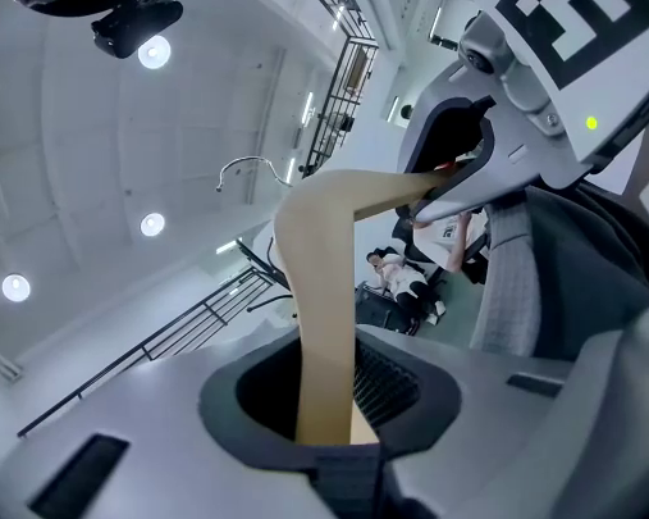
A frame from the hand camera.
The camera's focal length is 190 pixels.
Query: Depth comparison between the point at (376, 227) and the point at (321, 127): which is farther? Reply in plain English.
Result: Probably the point at (321, 127).
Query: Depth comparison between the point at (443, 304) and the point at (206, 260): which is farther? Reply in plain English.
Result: Probably the point at (206, 260).
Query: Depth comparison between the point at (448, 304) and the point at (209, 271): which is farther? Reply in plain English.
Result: Probably the point at (209, 271).
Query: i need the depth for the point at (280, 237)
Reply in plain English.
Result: Roughly 0.11 m.
